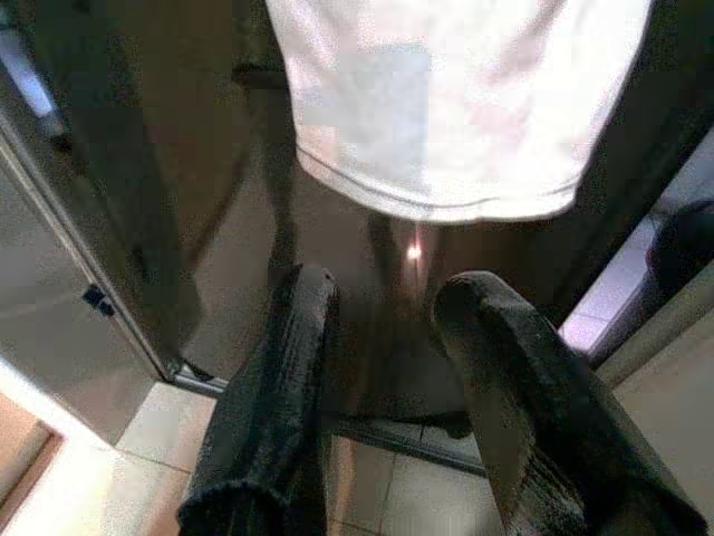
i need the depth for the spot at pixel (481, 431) 80 millimeters
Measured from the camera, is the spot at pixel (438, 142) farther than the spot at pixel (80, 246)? No
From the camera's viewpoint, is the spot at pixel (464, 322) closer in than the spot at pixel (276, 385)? No
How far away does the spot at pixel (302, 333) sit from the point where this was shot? 70 millimeters
